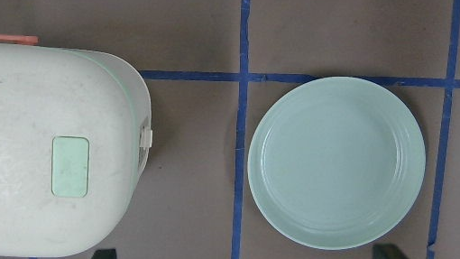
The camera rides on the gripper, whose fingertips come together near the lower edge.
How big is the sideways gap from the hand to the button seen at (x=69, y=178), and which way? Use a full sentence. The TCP must translate sideways to align with the button seen at (x=69, y=178), by 11.5 cm to the left.
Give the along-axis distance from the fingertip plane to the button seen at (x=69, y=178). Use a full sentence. Only counting the approach direction, the button seen at (x=69, y=178) is forward of the fingertip plane by 14.2 cm.
